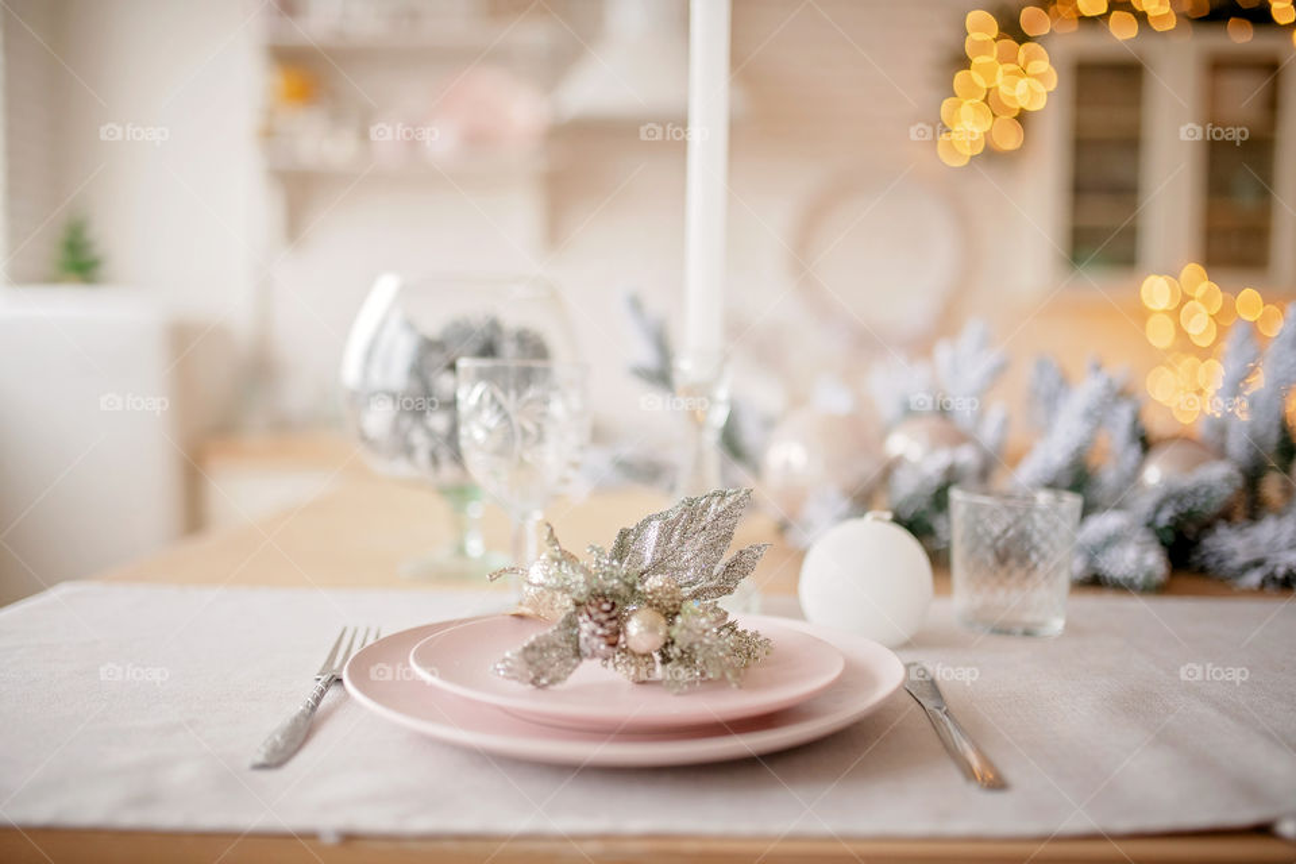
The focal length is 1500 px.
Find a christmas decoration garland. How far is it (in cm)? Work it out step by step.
Location: (643, 602)
Opposite edges: (494, 667), (764, 551)
Span in the image = √((764 − 494)² + (667 − 551)²) = 294 px
True span ≈ 14.6 cm
Depth = focal length × true span ÷ span in the image = 1500 × 14.6 ÷ 294 = 74.5 cm
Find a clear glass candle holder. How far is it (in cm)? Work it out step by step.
Location: (1013, 559)
Opposite edges: (1011, 633), (1014, 492)
Span in the image = √((1014 − 1011)² + (633 − 492)²) = 141 px
True span ≈ 9.0 cm
Depth = focal length × true span ÷ span in the image = 1500 × 9.0 ÷ 141 = 95.7 cm
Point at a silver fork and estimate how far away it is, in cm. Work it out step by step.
Location: (308, 708)
Opposite edges: (263, 767), (366, 627)
Span in the image = √((366 − 263)² + (767 − 627)²) = 174 px
True span ≈ 8.5 cm
Depth = focal length × true span ÷ span in the image = 1500 × 8.5 ÷ 174 = 73.3 cm
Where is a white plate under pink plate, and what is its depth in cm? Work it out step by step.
Location: (606, 748)
Opposite edges: (351, 695), (894, 691)
Span in the image = √((894 − 351)² + (695 − 691)²) = 543 px
True span ≈ 25.7 cm
Depth = focal length × true span ÷ span in the image = 1500 × 25.7 ÷ 543 = 71.0 cm
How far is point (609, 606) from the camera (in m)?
0.737
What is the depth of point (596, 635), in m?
0.726
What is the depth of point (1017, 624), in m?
0.947
